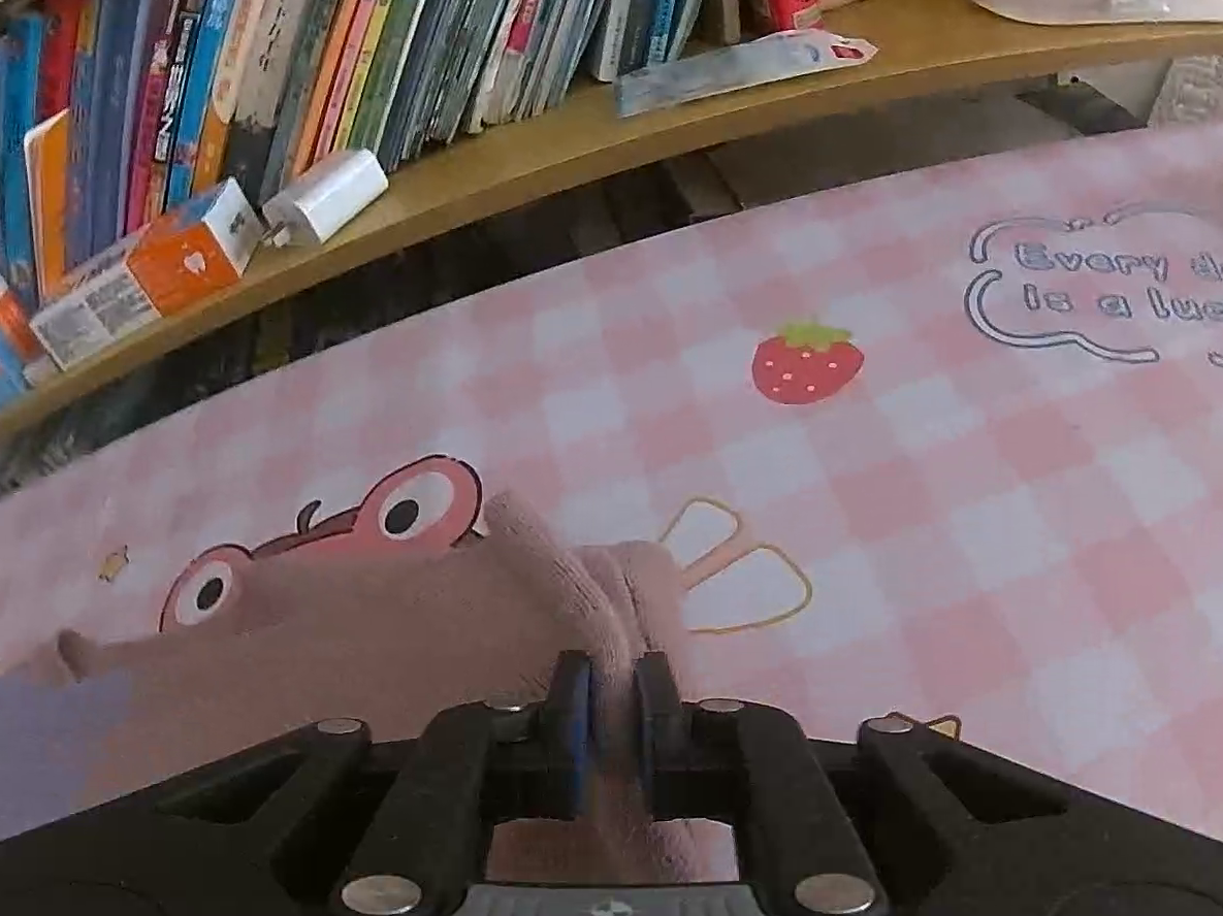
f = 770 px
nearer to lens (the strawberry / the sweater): The sweater
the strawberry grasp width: 3.8 centimetres
